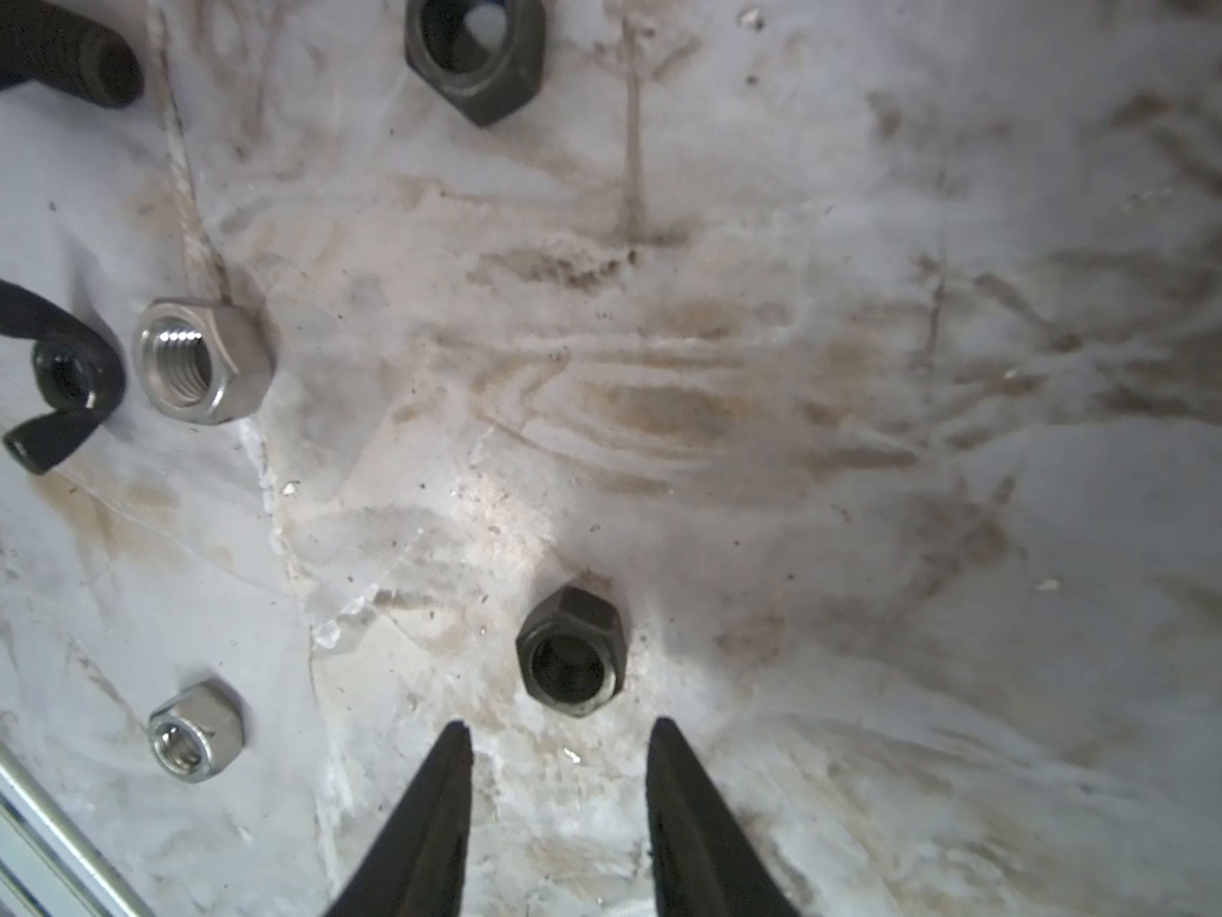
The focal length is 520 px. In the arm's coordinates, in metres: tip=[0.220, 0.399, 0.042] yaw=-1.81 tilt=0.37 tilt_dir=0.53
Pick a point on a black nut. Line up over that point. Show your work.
Black nut: at (487, 81)
Where the gripper would land: (570, 706)
Error right in the image ≈ -0.012 m
Error up in the image ≈ 0.106 m
Image right, in the arm's axes = (cos(yaw), sin(yaw)) = (cos(-1.81), sin(-1.81)) = (-0.237, -0.972)
Image up, in the arm's axes = (-sin(yaw), cos(yaw)) = (0.972, -0.237)
Move = error right × image right + error up × image up = -0.012 × (-0.237, -0.972) + 0.106 × (0.972, -0.237) = (0.106, -0.013) m
Goal = tip + move = (0.220, 0.399) + (0.106, -0.013) = (0.326, 0.386) m
Distance to move = √(0.106² + (-0.013)²) = 0.107 m
Already lined up (within 0.02 m)? 0.107 ≥ 0.02, so no
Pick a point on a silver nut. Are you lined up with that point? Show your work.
Silver nut: at (202, 354)
Where the gripper would land: (570, 706)
Error right in the image ≈ -0.081 m
Error up in the image ≈ 0.066 m
Image right, in the arm's axes = (cos(yaw), sin(yaw)) = (cos(-1.81), sin(-1.81)) = (-0.237, -0.972)
Image up, in the arm's axes = (-sin(yaw), cos(yaw)) = (0.972, -0.237)
Move = error right × image right + error up × image up = -0.081 × (-0.237, -0.972) + 0.066 × (0.972, -0.237) = (0.083, 0.063) m
Goal = tip + move = (0.220, 0.399) + (0.083, 0.063) = (0.303, 0.462) m
Distance to move = √(0.083² + 0.063²) = 0.104 m
Lined up (within 0.02 m)? 0.104 ≥ 0.02, so no
